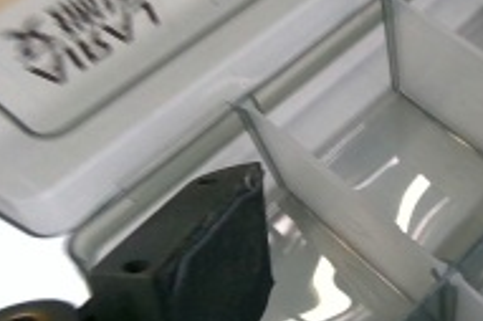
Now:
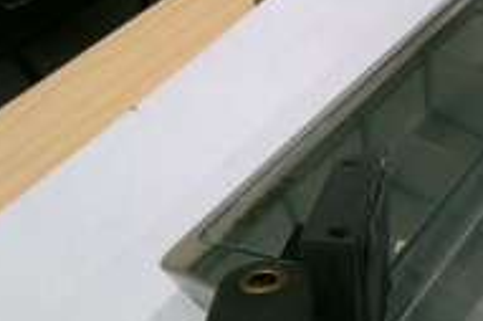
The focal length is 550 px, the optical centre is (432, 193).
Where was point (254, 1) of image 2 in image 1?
out of view
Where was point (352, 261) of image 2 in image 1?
on the gripper
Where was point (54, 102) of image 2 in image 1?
out of view
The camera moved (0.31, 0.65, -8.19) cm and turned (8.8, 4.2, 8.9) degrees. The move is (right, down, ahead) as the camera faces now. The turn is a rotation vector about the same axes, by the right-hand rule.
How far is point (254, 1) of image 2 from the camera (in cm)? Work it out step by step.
In image 1: out of view, so can't triangulate
Estimated depth ≈ 39.5 cm
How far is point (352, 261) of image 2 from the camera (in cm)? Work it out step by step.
In image 1: it moves with the camera, so can't triangulate
Estimated depth ≈ 7.6 cm
